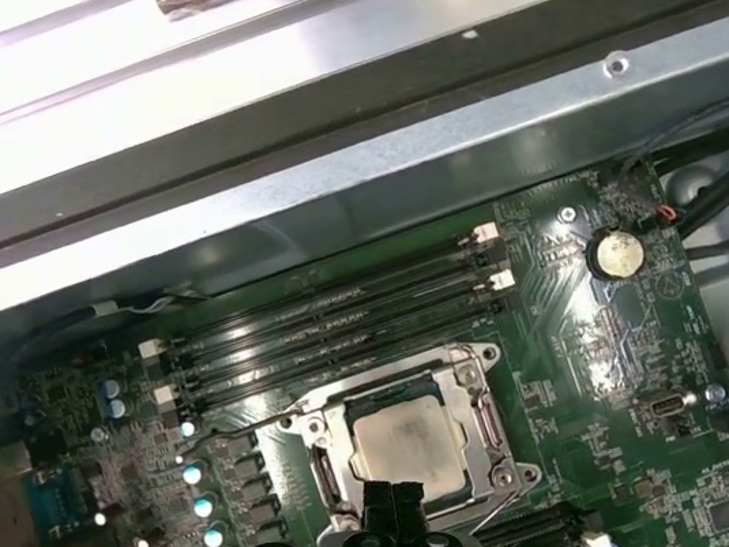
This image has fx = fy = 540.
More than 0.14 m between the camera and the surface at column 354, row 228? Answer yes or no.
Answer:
yes
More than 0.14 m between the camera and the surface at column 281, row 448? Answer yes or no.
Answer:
yes
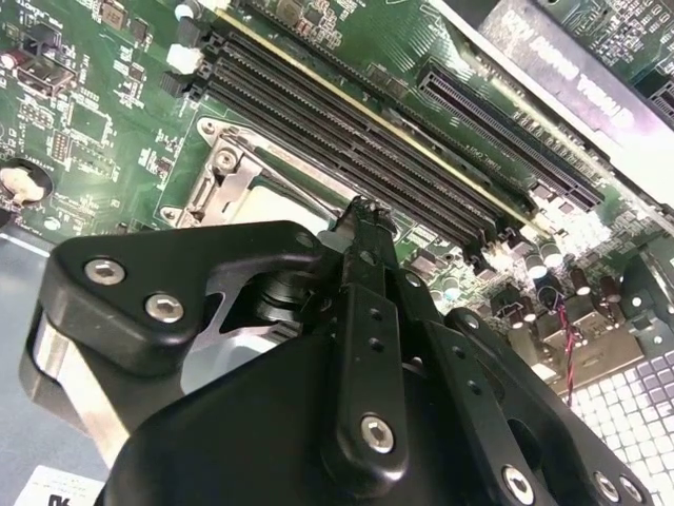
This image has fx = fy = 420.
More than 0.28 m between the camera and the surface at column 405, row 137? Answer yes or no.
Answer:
no
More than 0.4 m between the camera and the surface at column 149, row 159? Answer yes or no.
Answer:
no
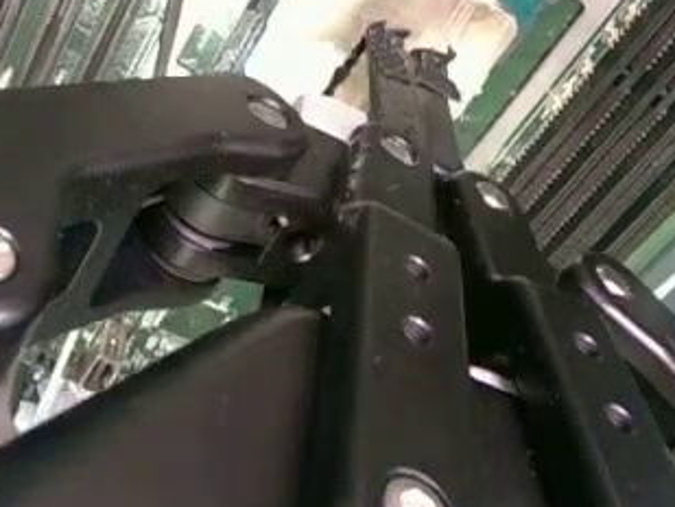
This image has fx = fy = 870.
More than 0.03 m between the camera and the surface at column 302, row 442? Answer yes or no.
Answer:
yes
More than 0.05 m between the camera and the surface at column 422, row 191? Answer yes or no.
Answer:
yes
